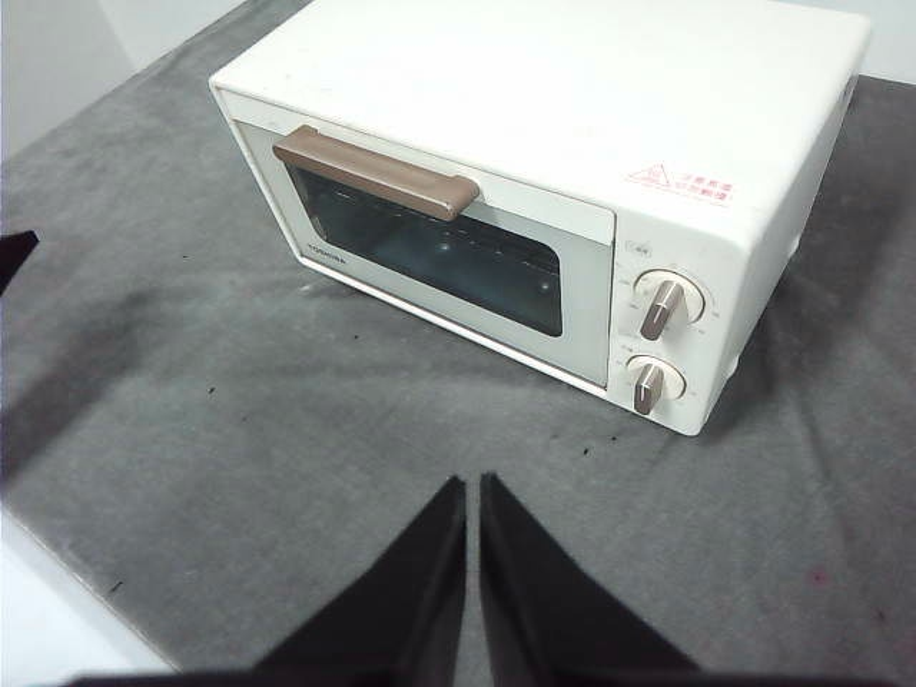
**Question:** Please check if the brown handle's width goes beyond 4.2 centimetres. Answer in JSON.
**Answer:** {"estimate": false}

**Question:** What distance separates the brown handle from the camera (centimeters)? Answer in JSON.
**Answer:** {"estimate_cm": 35}

